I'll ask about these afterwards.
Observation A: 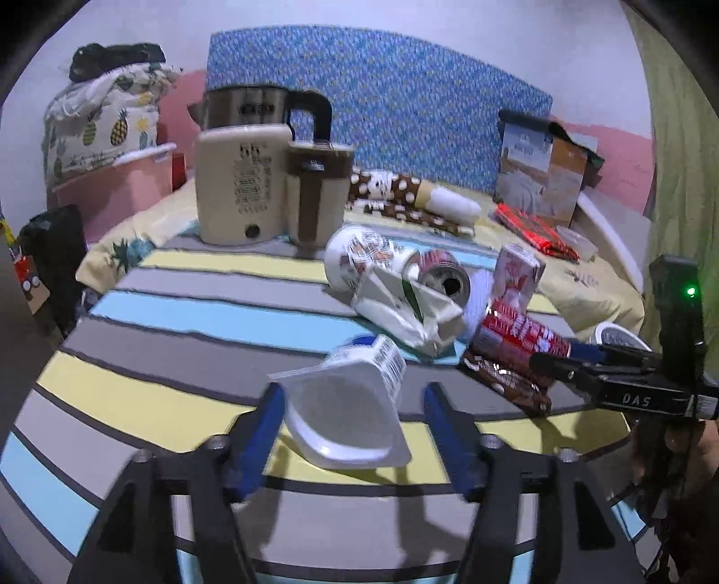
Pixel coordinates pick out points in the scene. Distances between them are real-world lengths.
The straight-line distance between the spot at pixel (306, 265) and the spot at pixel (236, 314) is 11.3 cm.
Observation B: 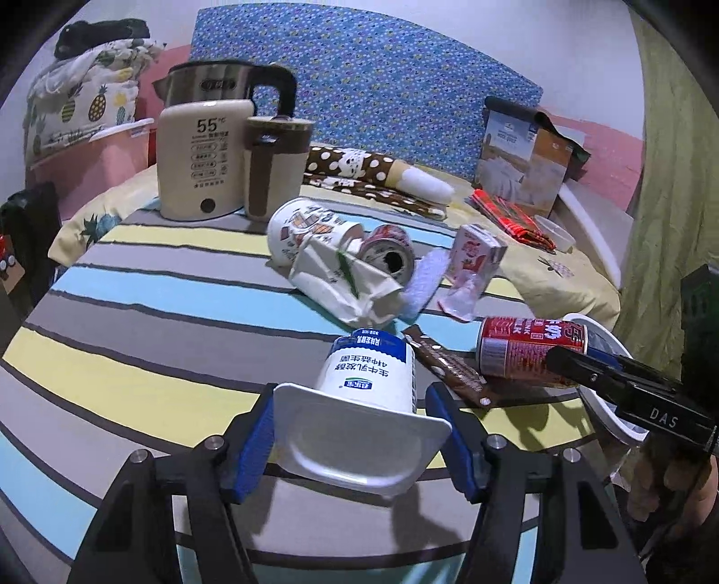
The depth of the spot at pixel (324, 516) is 11.3 cm.
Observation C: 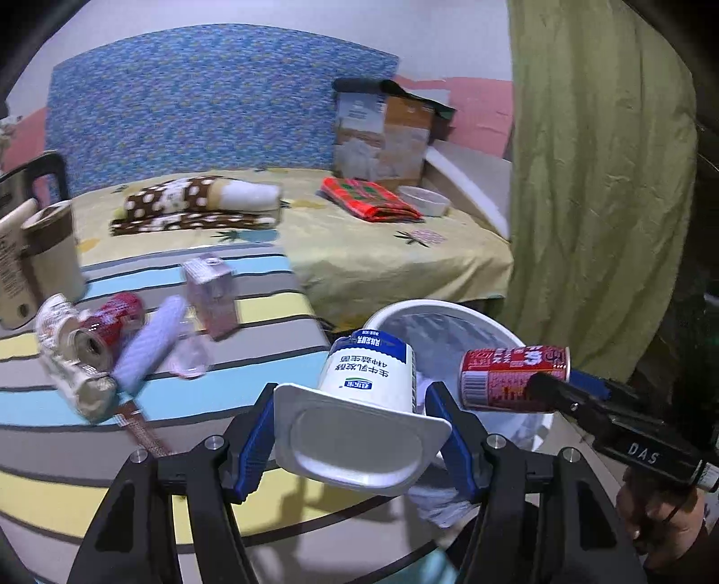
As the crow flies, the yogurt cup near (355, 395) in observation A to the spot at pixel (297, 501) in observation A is 7.0 cm.
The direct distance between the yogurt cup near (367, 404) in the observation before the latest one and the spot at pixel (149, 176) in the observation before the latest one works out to 96.2 cm.
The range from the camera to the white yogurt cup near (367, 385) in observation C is 10.3 cm.
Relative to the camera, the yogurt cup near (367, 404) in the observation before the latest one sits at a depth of 9.0 cm.
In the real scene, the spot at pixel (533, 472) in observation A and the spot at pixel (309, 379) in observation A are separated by 9.6 cm, point to point.
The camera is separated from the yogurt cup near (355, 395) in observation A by 11.7 cm.
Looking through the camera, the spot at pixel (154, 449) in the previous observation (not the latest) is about 11.1 cm away.
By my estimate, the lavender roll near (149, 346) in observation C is 19.8 cm from the camera.
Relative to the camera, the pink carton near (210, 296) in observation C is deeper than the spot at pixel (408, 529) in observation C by 7.6 cm.
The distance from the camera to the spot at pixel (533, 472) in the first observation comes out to 6.1 cm.
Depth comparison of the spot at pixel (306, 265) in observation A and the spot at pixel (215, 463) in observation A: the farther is the spot at pixel (306, 265) in observation A.
